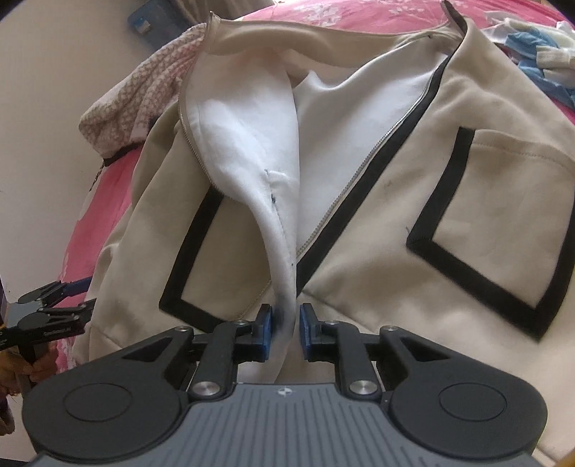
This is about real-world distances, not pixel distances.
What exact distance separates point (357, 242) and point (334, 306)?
45 mm

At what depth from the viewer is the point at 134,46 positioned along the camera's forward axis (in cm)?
107.6

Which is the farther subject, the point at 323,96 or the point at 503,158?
the point at 323,96

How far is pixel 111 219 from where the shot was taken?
0.338 m

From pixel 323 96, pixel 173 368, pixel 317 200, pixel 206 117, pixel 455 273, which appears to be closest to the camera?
pixel 173 368

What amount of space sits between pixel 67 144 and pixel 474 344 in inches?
56.74

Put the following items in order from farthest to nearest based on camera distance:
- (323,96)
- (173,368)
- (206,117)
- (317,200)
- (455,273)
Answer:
(323,96)
(317,200)
(206,117)
(455,273)
(173,368)

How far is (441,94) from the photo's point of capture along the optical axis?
19.3 cm

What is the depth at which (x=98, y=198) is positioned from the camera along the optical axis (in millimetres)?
391

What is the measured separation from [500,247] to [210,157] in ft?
0.626

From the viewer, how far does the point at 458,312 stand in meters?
0.127

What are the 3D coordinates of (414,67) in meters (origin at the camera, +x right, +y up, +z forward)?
(0.137, 0.182, 0.227)

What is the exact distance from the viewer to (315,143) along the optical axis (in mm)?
236

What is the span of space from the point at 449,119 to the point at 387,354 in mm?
205

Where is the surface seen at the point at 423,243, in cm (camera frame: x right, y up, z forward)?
(8.7, -0.5, 15.6)

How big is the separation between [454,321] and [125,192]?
1.377ft

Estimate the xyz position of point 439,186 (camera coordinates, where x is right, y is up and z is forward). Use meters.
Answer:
(0.108, 0.034, 0.168)

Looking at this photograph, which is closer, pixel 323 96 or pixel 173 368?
pixel 173 368

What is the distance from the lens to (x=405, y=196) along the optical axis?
17.7 cm

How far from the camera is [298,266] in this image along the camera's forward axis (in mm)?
184

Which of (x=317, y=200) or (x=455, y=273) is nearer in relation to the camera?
(x=455, y=273)

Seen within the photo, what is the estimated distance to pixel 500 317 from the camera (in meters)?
0.112

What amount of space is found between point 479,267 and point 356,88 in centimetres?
20.9
